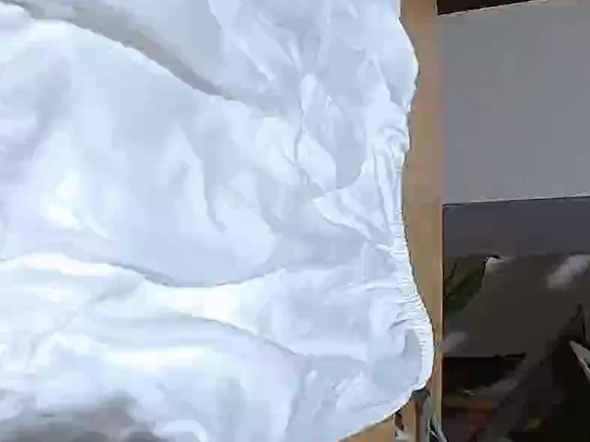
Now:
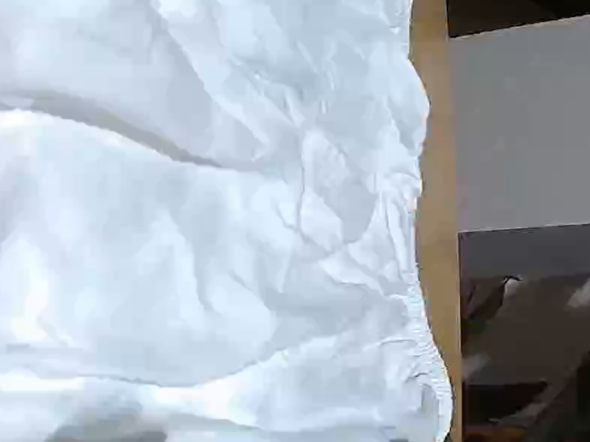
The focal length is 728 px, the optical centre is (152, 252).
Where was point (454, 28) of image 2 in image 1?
[442, 5]
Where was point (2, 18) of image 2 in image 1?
out of view
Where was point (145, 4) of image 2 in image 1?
out of view
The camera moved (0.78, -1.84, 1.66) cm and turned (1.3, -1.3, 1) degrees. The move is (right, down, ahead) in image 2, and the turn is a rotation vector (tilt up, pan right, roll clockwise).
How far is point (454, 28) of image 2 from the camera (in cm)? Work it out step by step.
Match in image 1: (442, 5)
Lens distortion: too large to triangulate
Estimated depth ≈ 110.7 cm
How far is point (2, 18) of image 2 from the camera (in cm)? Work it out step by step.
Match in image 1: out of view, so can't triangulate
Estimated depth ≈ 11.8 cm
